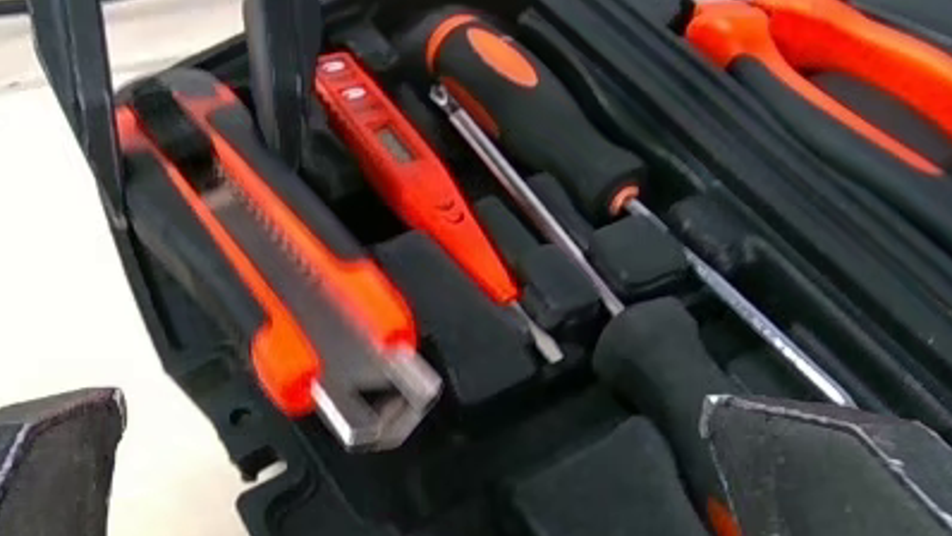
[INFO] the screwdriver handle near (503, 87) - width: 0.9 inches
